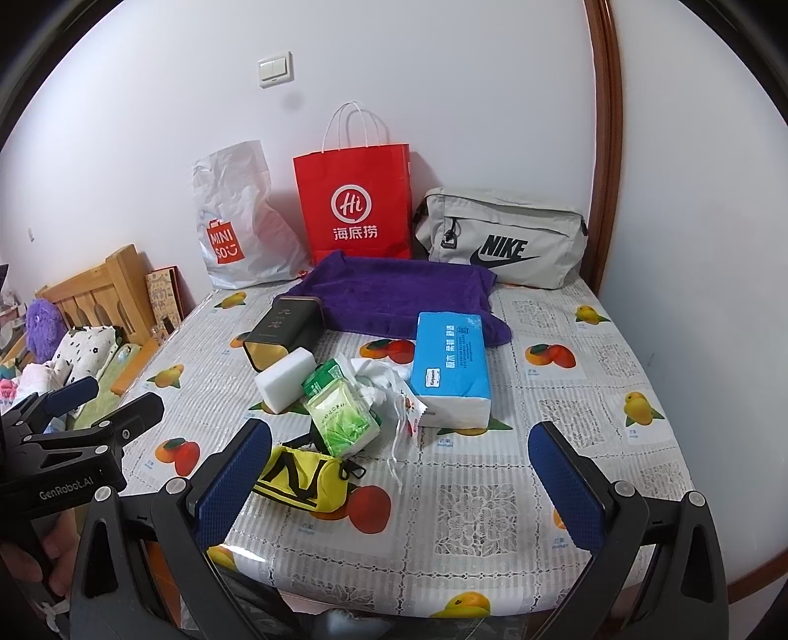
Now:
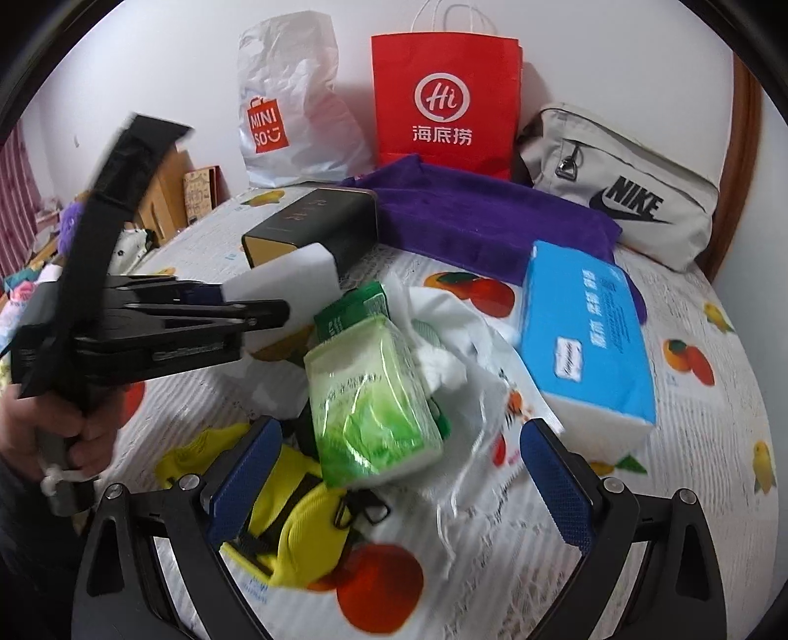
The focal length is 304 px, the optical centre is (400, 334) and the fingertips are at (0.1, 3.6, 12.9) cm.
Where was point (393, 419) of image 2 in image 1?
[355, 419]
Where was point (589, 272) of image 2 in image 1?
[450, 326]
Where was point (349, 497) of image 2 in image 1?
[344, 464]
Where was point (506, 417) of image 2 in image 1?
[406, 410]
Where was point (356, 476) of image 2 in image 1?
[345, 448]
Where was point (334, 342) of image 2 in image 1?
[319, 395]
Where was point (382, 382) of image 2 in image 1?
[347, 405]
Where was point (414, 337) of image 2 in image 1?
[357, 384]
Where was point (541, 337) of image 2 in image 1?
[418, 371]
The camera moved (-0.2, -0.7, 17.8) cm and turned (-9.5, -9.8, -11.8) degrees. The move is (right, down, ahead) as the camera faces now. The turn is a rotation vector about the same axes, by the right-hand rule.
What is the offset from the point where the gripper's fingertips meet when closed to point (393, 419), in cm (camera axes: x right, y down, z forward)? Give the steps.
Same point in image 1: (355, 419)
Lens distortion: small
With the camera's turn undone = (355, 419) rotated by (9.5, 9.8, 11.8) degrees = (397, 361)
Shift in y = 361 − 419 = -58 px
Pixels from centre = 361 − 334 = 27 px
Depth = (focal length × move down − pixels from centre × move ahead) / shift = (304 × (-0.7) − 27 × 17.8) / (-58) = (-212.8 − 480.6) / (-58) = -693.4 / (-58) = 12.0 cm
Right of the camera = (x − centre x) × depth / focal length = (393 − 400) × 12.0 / 304 = -0.3 cm
Down from the camera = (y − centre y) × depth / focal length = (419 − 334) × 12.0 / 304 = 3.4 cm
Offset = (right, down, depth) − fingertips = (-0.3, 3.4, 12.0) − (0.1, 3.6, 12.9) = (-0.4, -0.2, -0.9) cm
Between the fingers? yes
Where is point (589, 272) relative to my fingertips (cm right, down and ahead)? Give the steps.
Same point in image 1: (450, 326)
Lens distortion: too large to triangulate
Depth ≈ 19.2 cm
Right of the camera ≈ 14.1 cm
Down from the camera ≈ -4.6 cm
Offset = (right, down, depth) − fingertips = (14.1, -4.6, 19.2) − (0.1, 3.6, 12.9) = (14.0, -8.2, 6.3) cm
Between the fingers? no
